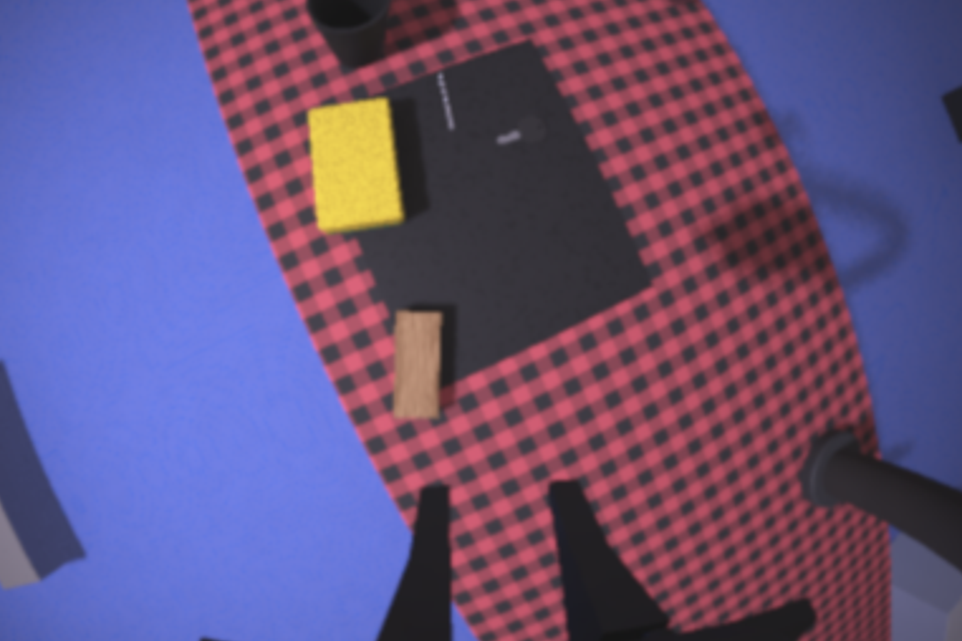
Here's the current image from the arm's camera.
Input: Report the horizontal and vertical correction that brings the gripper in line with the cup. [meters]
Output: Left 0.098 m and up 0.152 m.
Input: Move the end effector until it points at the sponge at (x=354, y=167) — how far in each direction, sideways and vertical? [meters]
Output: Left 0.084 m and up 0.018 m.
Input: Which way is the block at (x=417, y=364), left or right of the gripper jaws?
Output: Left.
